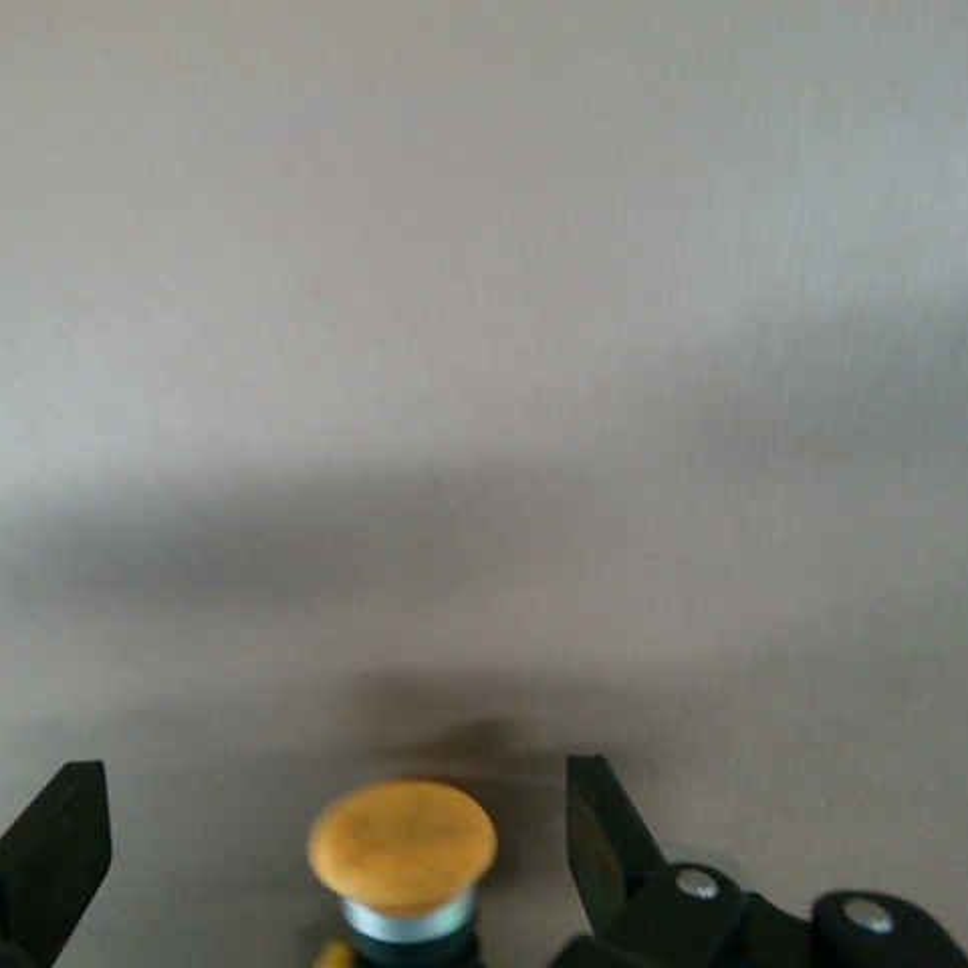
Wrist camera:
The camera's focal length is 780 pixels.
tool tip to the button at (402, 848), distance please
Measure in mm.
Approximately 23 mm

